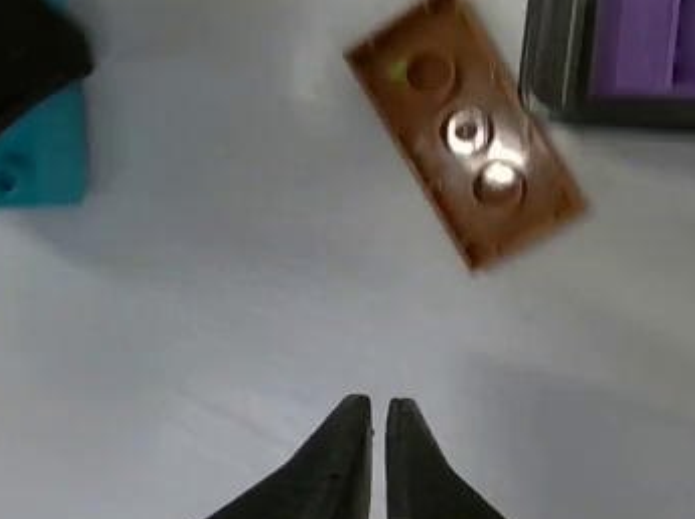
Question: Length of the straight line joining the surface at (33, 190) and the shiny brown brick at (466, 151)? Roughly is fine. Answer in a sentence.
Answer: The 3D distance between the surface at (33, 190) and the shiny brown brick at (466, 151) comes to 12 centimeters.

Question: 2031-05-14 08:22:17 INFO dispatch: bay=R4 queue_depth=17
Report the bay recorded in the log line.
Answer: The bay recorded is R4.

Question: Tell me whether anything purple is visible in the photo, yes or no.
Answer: Yes, there is something purple in the top right corner.

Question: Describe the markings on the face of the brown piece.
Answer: a row of round recesses

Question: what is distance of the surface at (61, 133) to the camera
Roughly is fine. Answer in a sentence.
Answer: The z-distance from the camera to the surface at (61, 133) is 22 centimeters.

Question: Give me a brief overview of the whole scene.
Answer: A brown rectangular piece with round recesses lies at an angle on a pale grey surface. Something purple with a dark rim is at the top right, and a teal object partly covered by a black shape is at the top left. Two dark gripper fingertips come in from the bottom edge.

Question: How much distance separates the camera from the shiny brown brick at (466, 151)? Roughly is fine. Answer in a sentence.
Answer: The distance between the lens and the shiny brown brick at (466, 151) is 20 centimeters.

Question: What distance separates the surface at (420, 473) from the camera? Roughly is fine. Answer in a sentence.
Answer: The surface at (420, 473) has a depth from the camera of 10 centimeters.

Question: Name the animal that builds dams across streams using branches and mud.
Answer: The beaver builds dams from branches and mud.

